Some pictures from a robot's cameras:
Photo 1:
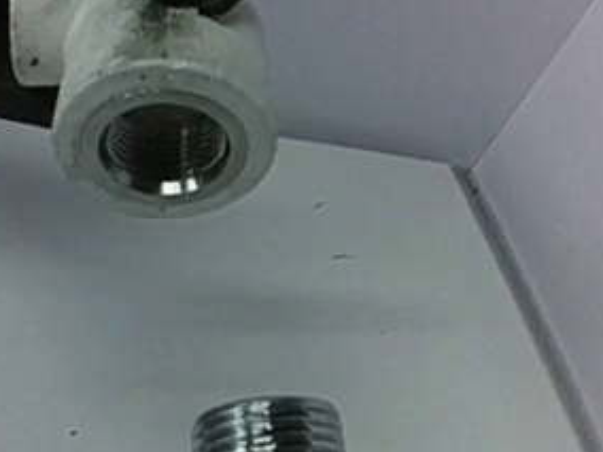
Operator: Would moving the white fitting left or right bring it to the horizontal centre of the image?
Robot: right
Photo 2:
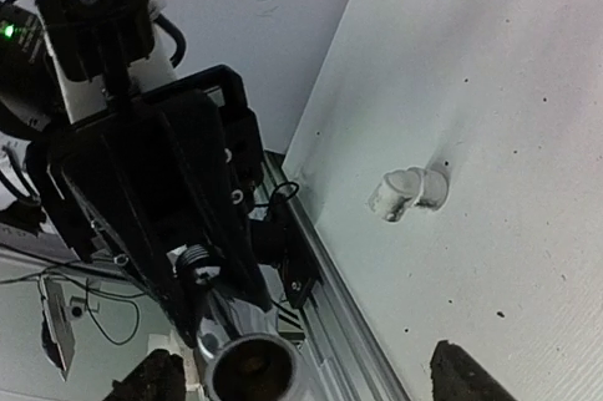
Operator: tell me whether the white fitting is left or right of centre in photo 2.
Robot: right
